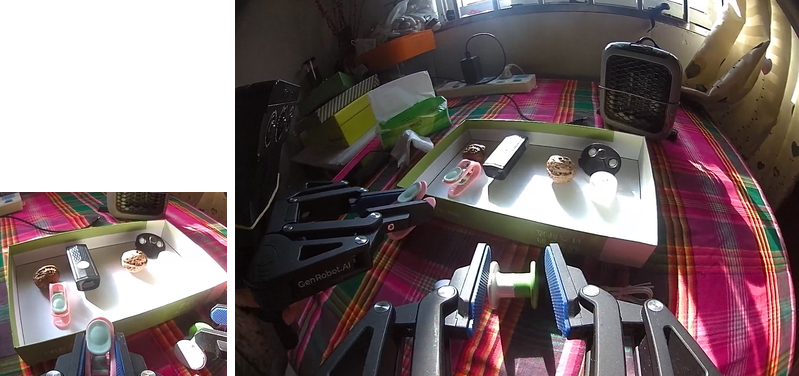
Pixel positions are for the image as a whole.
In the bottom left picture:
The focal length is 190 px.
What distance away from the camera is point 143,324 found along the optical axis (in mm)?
170

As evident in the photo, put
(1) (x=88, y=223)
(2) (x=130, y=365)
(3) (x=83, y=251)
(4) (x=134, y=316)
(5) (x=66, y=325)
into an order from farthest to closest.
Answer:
(1) (x=88, y=223) → (3) (x=83, y=251) → (5) (x=66, y=325) → (4) (x=134, y=316) → (2) (x=130, y=365)

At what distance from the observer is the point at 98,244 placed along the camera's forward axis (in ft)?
0.87

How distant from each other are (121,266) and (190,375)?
15.6 cm

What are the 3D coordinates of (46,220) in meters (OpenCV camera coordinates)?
(-0.125, -0.122, 0.327)

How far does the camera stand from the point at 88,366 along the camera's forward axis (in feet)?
0.31

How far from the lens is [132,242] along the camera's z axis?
0.938ft

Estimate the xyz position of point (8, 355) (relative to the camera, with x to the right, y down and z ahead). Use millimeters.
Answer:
(-97, 66, 147)

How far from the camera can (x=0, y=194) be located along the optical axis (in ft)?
1.30

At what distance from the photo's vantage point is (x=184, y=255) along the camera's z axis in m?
0.27

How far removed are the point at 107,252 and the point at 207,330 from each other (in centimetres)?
17.7

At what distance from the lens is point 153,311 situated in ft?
0.52

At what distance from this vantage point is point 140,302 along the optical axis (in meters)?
0.21

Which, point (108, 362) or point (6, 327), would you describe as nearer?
point (108, 362)

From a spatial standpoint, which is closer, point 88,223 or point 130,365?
point 130,365

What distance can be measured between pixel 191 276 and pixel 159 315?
0.11m

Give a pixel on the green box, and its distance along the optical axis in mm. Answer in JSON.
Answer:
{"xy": [129, 324], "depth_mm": 157}

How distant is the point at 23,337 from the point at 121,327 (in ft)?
0.30
